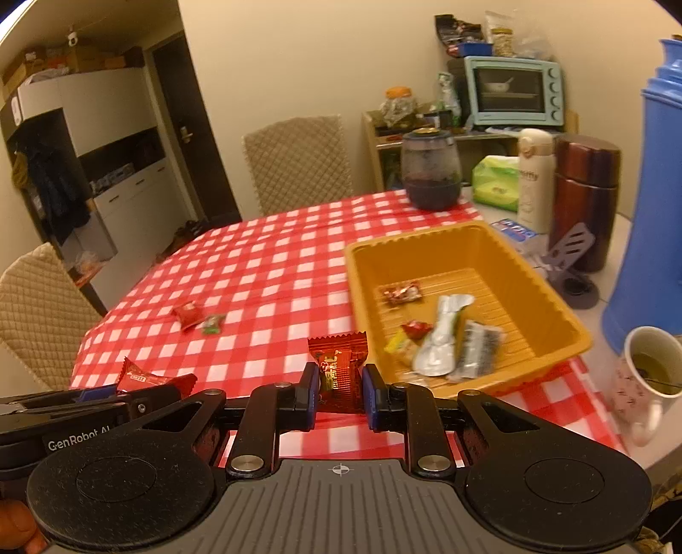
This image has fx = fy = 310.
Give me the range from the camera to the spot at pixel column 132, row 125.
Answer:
216.6 cm
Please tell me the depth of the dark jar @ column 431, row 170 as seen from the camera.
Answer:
57.9 cm
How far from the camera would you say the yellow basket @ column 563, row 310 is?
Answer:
26.0 cm
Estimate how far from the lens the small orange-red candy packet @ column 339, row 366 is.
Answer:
14.0 cm
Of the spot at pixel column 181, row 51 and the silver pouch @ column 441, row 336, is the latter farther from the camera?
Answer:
no
